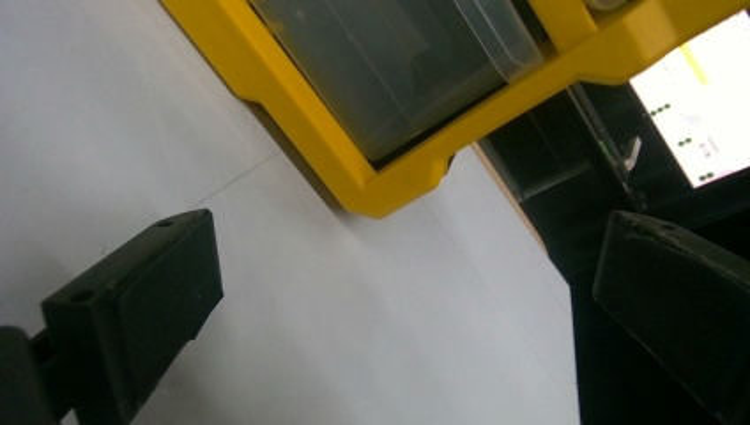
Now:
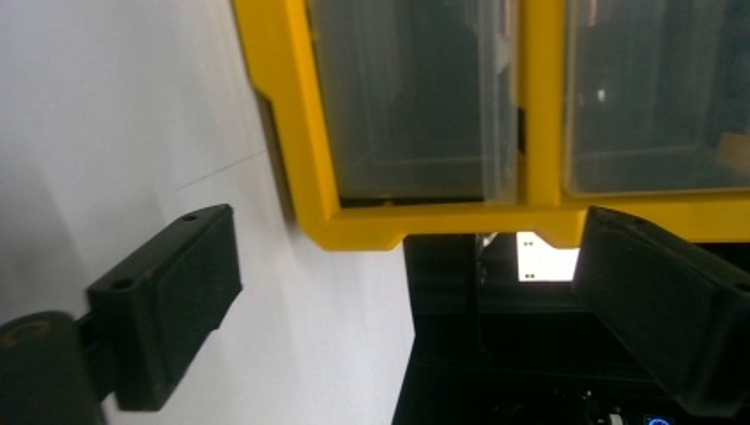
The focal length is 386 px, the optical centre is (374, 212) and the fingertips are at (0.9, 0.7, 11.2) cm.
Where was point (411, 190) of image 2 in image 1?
[439, 115]
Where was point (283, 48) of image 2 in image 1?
[243, 49]
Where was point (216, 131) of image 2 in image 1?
[215, 150]
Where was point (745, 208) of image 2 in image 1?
out of view
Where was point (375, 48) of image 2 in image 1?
out of view
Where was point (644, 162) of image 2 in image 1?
out of view
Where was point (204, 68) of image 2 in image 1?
[181, 100]
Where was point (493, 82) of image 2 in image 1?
out of view
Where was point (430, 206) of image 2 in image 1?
[457, 117]
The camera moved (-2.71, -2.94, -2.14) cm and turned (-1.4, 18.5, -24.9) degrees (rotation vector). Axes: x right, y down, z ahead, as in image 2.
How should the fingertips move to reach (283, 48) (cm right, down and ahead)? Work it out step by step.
Same point in image 1: (243, 49)
Lens distortion: small
Corrected for the turn = (243, 49) rotated by (1.4, -18.5, 24.9) degrees = (187, -63)
Disparity in y = -63 - 48 = -111 px
Pixels from centre = -63 - 212 = -275 px
Depth = (focal length * move down - pixels from centre * move ahead) / disparity = (386 * (-2.94) - (-275) * (-2.14)) / (-111) = (-1134.84 - 588.5) / (-111) = -1723.34 / (-111) = 15.5 cm
Right of the camera = (x - centre x) * depth / focal length = (283 - 374) * 15.5 / 386 = -3.7 cm
Down from the camera = (y - centre y) * depth / focal length = (48 - 212) * 15.5 / 386 = -6.6 cm
From the fingertips = (right, down, depth) - fingertips = (-3.7, -6.6, 15.5) - (0.9, 0.7, 11.2) = (-4.6, -7.3, 4.3) cm
Would closing now pinch that exact spot? no
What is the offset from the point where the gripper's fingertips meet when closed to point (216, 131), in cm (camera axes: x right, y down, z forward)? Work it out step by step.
Same point in image 1: (215, 150)
Lens distortion: small
Corrected for the turn = (215, 150) rotated by (1.4, -18.5, 24.9) degrees = (100, 22)
Disparity in x = 100 - 216 = -116 px
Pixels from centre = 100 - 374 = -274 px
Depth = (focal length * move right - pixels from centre * move ahead) / disparity = (386 * (-2.71) - (-274) * (-2.14)) / (-116) = (-1046.06 - 586.36) / (-116) = -1632.42 / (-116) = 14.1 cm
Right of the camera = (x - centre x) * depth / focal length = (216 - 374) * 14.1 / 386 = -5.8 cm
Down from the camera = (y - centre y) * depth / focal length = (131 - 212) * 14.1 / 386 = -3.0 cm
From the fingertips = (right, down, depth) - fingertips = (-5.8, -3.0, 14.1) - (0.9, 0.7, 11.2) = (-6.7, -3.7, 2.9) cm
Would closing now pinch that exact spot? no
